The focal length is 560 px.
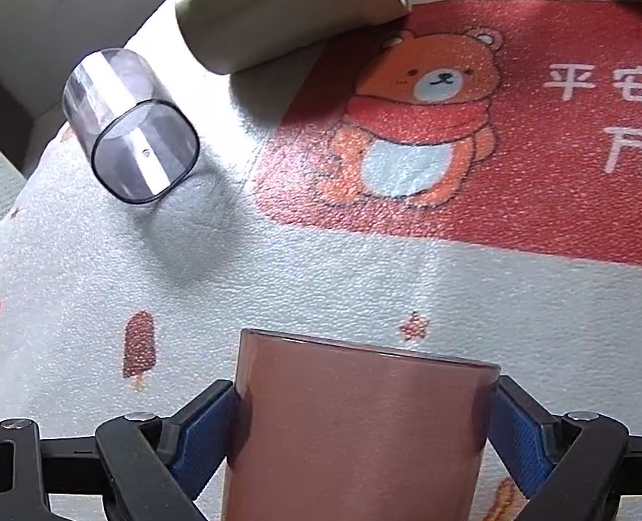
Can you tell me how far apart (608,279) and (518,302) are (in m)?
0.036

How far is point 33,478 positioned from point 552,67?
0.930ft

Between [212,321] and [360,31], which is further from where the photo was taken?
[360,31]

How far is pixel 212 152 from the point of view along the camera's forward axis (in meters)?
0.334

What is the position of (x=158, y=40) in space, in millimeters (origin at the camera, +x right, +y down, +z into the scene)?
(-148, -195, 468)

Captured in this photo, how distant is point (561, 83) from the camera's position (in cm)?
25.6

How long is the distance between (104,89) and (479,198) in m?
0.223

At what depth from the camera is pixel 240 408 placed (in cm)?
12.7

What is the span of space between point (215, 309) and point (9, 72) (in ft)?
6.054

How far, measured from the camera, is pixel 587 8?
0.279m

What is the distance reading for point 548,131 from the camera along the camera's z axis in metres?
0.244

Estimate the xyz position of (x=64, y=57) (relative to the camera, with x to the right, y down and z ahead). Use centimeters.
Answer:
(-86.4, -67.1, 167.8)

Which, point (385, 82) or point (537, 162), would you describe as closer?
point (537, 162)

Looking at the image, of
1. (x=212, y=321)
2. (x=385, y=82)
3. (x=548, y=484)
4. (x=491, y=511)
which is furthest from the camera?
(x=385, y=82)

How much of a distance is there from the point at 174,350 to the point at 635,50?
278mm

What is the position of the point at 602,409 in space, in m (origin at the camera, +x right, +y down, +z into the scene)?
(0.095, 0.051, 0.172)

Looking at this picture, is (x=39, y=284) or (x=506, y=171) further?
(x=39, y=284)

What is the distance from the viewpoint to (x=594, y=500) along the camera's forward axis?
0.212ft

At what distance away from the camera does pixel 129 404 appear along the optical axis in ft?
0.845

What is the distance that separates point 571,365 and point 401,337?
0.067 meters

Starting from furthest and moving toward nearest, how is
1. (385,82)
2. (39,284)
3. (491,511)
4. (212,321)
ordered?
(39,284)
(385,82)
(212,321)
(491,511)

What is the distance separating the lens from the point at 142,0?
1.598m

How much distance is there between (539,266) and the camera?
211 millimetres
